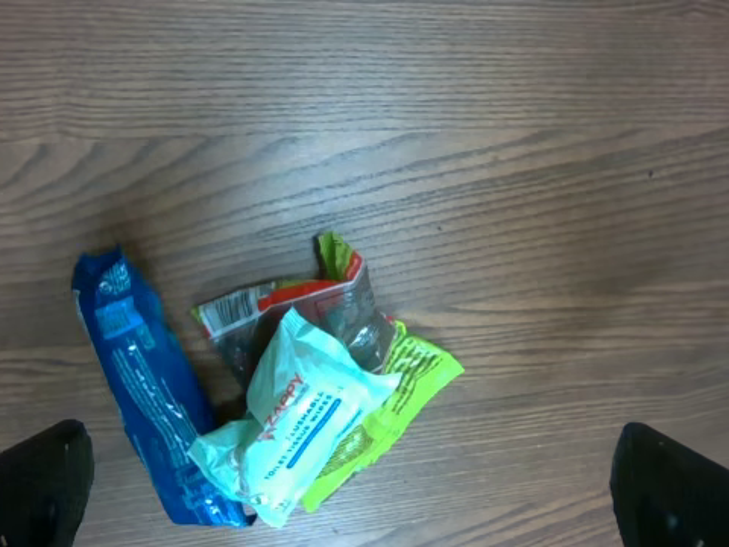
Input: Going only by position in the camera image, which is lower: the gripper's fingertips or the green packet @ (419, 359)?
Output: the gripper's fingertips
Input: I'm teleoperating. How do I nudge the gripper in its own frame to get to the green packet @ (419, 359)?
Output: right 5 cm, down 13 cm and forward 21 cm
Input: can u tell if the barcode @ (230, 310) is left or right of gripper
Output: left
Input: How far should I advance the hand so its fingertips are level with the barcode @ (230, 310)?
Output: 19 cm
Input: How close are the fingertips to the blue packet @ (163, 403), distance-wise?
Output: 22 cm
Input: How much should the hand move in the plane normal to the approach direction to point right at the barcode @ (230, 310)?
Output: left 7 cm and down 8 cm
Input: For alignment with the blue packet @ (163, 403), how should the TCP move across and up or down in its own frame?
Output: left 10 cm and down 12 cm
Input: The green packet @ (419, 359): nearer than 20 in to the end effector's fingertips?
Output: yes
